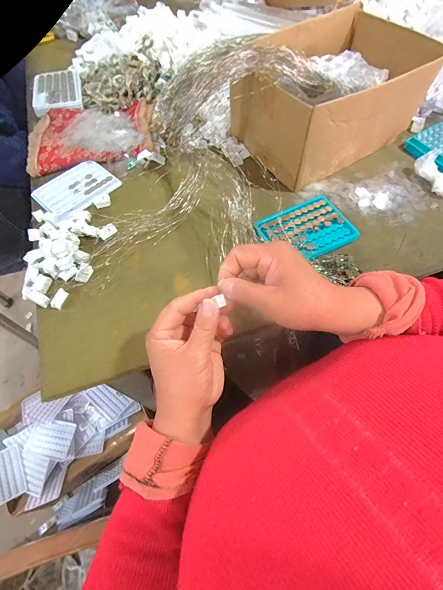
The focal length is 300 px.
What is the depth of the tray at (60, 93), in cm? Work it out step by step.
Edge pixels: (32, 95), (82, 95)
Actual size ≈ 10.7 cm
Apparent size = 82 - 32 = 50 px
Distance = focal length * actual size / apparent size = 300 * 10.7 / 50 = 64.2 cm
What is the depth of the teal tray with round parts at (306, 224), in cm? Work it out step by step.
Edge pixels: (262, 241), (337, 209)
Actual size ≈ 12.4 cm
Apparent size = sqrt((337 - 262)^2 + (241 - 209)^2) = 82 px
Distance = focal length * actual size / apparent size = 300 * 12.4 / 82 = 45.4 cm
